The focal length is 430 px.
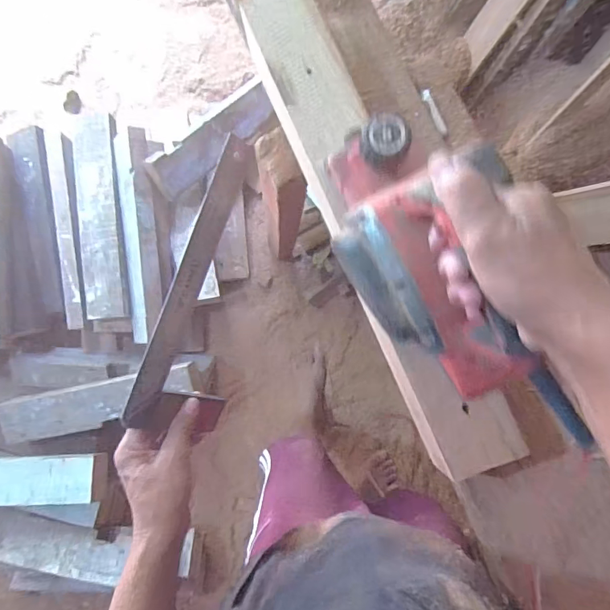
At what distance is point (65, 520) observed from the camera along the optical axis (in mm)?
1040

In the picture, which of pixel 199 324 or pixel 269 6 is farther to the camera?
pixel 199 324

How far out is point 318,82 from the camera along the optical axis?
0.471m

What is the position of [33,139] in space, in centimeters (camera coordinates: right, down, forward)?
(-76.3, -46.3, 120.1)

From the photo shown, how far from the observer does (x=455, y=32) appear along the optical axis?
982 mm

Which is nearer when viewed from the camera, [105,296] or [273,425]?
[105,296]

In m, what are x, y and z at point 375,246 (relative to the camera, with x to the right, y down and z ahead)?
(0.058, -0.048, 0.368)

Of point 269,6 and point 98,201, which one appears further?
point 98,201

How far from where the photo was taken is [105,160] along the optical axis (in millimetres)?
1116

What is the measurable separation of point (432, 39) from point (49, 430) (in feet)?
4.353

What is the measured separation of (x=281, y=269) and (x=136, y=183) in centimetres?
43.9

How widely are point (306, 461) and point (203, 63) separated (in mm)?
1198

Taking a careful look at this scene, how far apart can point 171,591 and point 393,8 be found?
119.5cm

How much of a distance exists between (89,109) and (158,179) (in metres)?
0.501

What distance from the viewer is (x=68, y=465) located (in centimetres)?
101.4

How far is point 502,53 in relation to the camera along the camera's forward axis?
3.123ft

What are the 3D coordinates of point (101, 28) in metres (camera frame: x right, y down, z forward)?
(-0.635, -0.857, 1.364)

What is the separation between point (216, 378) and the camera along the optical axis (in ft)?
4.058

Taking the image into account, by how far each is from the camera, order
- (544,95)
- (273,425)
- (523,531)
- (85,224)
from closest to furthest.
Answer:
(523,531), (544,95), (85,224), (273,425)

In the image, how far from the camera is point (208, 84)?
4.339 feet

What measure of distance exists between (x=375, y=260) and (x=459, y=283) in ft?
0.273

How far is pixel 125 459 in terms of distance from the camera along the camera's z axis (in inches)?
16.29

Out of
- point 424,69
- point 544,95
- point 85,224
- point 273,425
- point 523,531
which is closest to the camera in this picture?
point 523,531
